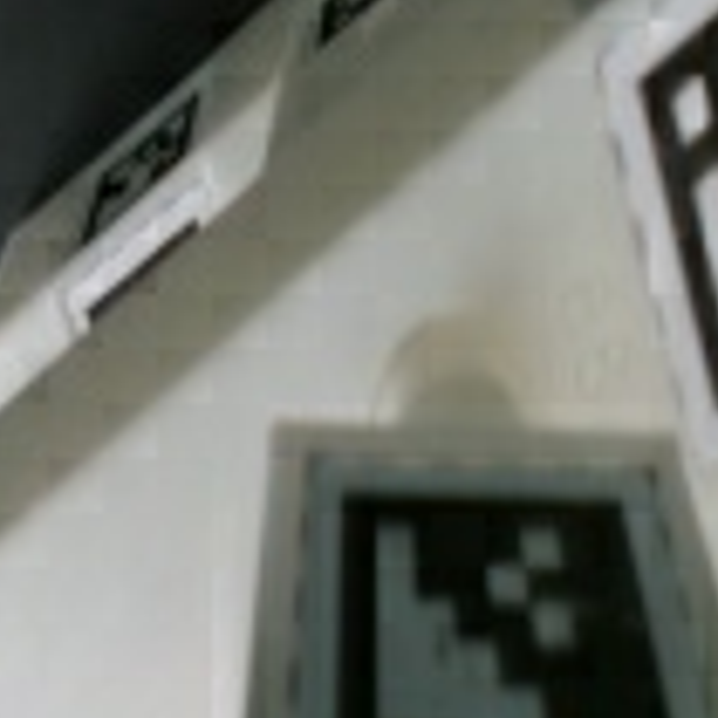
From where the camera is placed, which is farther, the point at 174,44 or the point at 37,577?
the point at 174,44

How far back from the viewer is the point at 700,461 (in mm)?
100

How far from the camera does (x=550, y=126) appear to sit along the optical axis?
0.309 feet

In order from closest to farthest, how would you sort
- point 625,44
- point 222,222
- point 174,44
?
point 625,44 < point 222,222 < point 174,44

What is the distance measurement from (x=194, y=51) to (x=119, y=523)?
10.0 cm

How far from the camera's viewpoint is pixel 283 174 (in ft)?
0.382

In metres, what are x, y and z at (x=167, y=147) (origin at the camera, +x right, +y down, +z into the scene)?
(-0.031, -0.020, 0.177)

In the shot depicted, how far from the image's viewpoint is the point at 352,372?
0.327ft

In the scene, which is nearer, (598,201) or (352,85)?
(598,201)

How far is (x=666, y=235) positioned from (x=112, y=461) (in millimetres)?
52

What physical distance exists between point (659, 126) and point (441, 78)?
0.022 metres

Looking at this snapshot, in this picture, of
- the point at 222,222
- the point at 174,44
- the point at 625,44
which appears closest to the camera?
the point at 625,44

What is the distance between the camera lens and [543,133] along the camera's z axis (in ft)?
0.310

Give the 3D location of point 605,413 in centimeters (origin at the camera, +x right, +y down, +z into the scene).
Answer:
(2.3, 0.3, 10.0)

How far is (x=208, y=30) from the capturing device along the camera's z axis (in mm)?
194

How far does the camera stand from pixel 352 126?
113 millimetres

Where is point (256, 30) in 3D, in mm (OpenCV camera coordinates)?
(-17, -32, 184)

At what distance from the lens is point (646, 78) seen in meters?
0.093

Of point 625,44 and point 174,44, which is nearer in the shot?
point 625,44

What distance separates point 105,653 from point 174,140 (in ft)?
0.268

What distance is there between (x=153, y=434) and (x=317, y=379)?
1.5cm

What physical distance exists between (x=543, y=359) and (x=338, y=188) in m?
0.022

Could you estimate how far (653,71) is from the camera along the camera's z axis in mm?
93
